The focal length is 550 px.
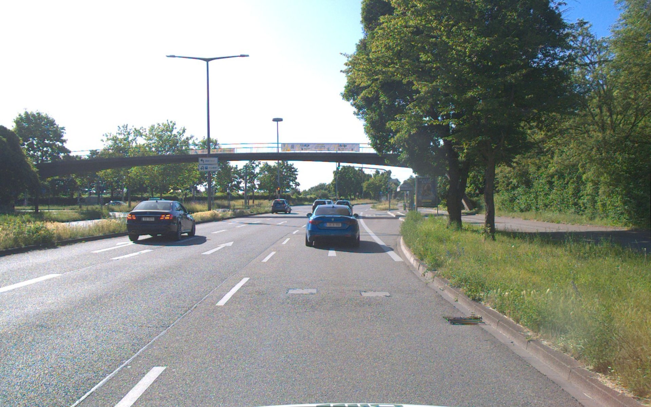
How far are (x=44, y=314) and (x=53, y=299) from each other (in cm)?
119

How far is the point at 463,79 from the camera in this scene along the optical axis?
18.1 meters

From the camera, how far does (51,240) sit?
1767cm

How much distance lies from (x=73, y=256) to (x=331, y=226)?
25.4ft

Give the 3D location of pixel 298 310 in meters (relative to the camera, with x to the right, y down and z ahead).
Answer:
(-0.48, 1.55, 8.08)

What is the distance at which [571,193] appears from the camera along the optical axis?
2939 centimetres

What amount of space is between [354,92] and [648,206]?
12.9 m

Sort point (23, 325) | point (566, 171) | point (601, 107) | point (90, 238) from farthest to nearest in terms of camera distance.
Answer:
point (566, 171) → point (601, 107) → point (90, 238) → point (23, 325)

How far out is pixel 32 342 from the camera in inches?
237

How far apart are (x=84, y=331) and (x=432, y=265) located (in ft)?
24.1

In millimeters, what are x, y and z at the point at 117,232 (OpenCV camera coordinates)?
(-9206, 1327, 23670)

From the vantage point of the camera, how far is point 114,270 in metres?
12.4

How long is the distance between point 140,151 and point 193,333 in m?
63.2

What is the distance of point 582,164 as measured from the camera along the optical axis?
2665 cm

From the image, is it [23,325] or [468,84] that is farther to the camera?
[468,84]

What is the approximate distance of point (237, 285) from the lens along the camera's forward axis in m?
10.4

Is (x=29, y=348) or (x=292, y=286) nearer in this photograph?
(x=29, y=348)

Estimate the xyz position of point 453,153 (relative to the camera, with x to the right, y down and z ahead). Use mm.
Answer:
(5220, -1884, 23208)

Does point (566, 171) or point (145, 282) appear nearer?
point (145, 282)

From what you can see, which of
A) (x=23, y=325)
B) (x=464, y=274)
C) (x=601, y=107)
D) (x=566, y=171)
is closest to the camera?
(x=23, y=325)

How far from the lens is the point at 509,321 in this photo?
694cm

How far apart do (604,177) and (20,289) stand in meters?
24.4

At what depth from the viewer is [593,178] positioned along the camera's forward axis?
27.8m
